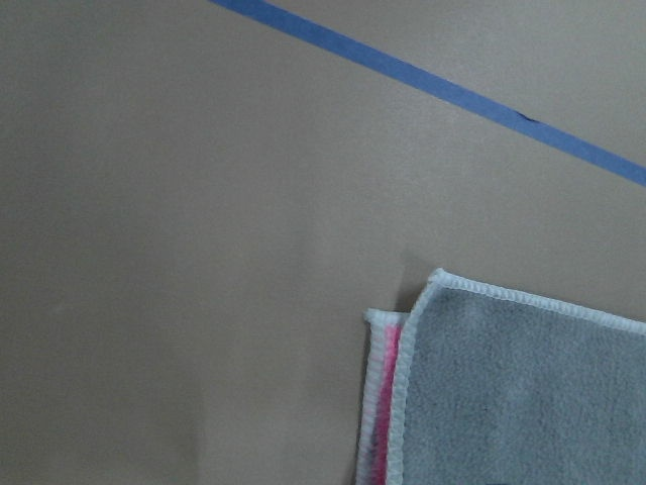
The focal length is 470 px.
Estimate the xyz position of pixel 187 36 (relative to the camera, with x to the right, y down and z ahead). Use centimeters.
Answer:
(-5.5, -8.4, 18.9)

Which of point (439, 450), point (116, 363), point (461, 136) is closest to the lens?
point (116, 363)

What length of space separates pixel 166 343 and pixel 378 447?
0.301ft

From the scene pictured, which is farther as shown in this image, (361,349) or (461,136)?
(461,136)

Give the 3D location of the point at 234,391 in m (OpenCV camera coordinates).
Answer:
(-0.033, 0.055, 0.175)

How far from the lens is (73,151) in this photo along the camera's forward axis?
0.564ft

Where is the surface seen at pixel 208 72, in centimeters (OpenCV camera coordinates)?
(-4.6, -7.0, 18.9)

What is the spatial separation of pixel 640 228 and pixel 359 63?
16.4 cm

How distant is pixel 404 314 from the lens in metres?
0.198

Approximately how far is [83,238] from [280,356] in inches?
3.31

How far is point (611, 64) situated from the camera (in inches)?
9.73

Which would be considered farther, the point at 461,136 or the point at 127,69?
the point at 461,136

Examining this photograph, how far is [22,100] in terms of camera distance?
0.557 feet

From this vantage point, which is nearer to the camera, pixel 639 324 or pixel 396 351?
pixel 396 351

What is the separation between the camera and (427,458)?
18.5 centimetres

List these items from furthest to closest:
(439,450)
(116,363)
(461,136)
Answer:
(461,136) → (439,450) → (116,363)

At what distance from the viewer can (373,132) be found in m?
0.205

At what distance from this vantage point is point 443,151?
0.698ft

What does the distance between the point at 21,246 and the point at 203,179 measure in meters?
0.067

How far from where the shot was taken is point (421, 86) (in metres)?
0.215

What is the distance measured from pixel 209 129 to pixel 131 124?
1.14 inches

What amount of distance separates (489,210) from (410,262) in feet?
0.154

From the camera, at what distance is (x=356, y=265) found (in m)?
0.195
